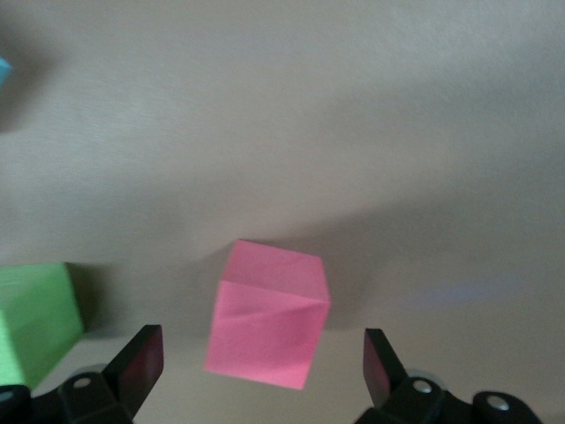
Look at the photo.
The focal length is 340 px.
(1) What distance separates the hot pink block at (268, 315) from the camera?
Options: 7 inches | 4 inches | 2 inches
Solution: 7 inches
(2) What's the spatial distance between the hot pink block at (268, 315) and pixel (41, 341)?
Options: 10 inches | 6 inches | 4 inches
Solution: 6 inches
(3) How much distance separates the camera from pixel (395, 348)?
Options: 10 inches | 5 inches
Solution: 10 inches
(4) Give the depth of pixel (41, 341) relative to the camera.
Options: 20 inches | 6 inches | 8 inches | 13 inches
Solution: 8 inches
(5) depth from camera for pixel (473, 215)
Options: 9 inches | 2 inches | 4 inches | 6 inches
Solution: 9 inches
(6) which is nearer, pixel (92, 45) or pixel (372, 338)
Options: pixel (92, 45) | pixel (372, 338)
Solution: pixel (372, 338)
